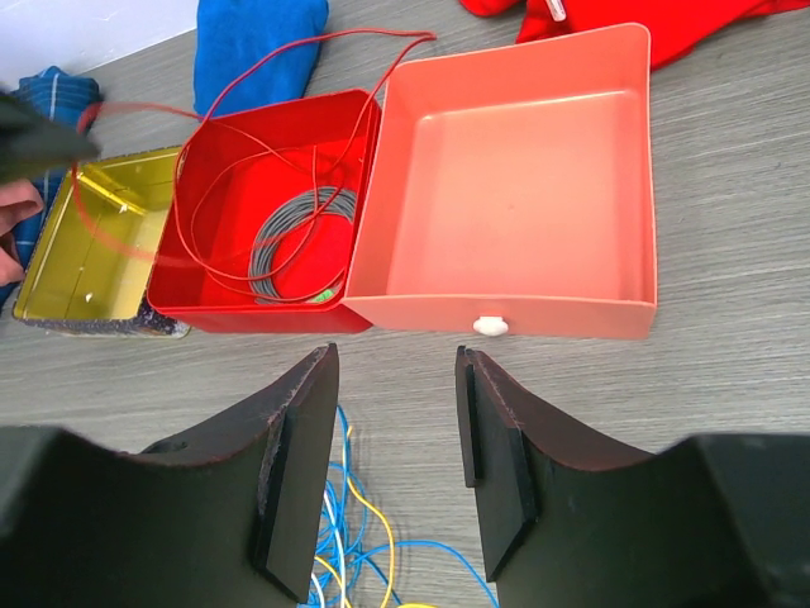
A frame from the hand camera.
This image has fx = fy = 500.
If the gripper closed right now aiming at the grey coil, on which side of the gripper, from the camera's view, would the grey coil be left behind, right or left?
left

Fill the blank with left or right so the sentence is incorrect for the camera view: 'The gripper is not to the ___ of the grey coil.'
right

